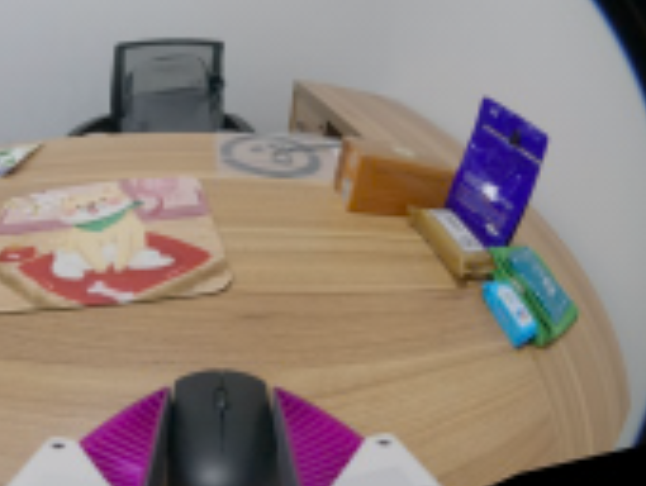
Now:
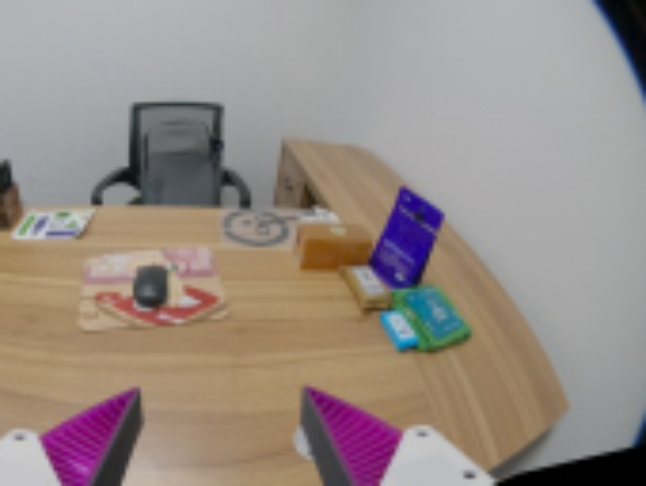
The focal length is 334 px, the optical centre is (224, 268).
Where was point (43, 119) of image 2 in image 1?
[22, 75]
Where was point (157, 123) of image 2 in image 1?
[144, 60]
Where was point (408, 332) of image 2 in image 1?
[525, 315]
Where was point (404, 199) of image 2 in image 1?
[490, 114]
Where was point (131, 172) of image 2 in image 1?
[112, 118]
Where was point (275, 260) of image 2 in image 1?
[305, 196]
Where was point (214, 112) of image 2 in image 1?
[213, 48]
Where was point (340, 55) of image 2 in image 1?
[355, 1]
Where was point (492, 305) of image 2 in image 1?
[574, 279]
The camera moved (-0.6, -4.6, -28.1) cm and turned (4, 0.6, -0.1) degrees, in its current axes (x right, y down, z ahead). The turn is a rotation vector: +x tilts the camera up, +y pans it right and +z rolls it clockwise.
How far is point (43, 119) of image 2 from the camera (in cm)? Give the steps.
Match in image 1: (22, 75)
Lens distortion: too large to triangulate
Depth by eye ~ 163.1 cm
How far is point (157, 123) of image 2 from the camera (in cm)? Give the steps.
Match in image 1: (144, 60)
Lens distortion: too large to triangulate
Depth by eye ~ 139.3 cm
